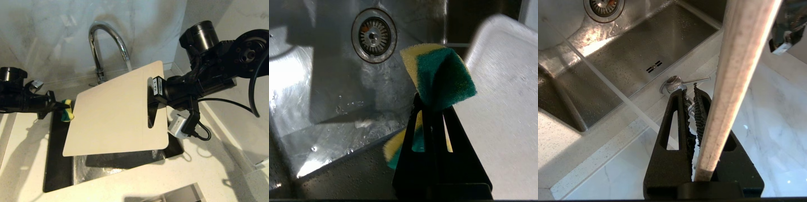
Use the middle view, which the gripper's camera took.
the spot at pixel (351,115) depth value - 418mm
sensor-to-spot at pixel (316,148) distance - 385mm
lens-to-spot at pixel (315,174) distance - 389mm
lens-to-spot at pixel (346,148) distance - 426mm
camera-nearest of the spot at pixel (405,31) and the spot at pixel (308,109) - The spot at pixel (308,109)
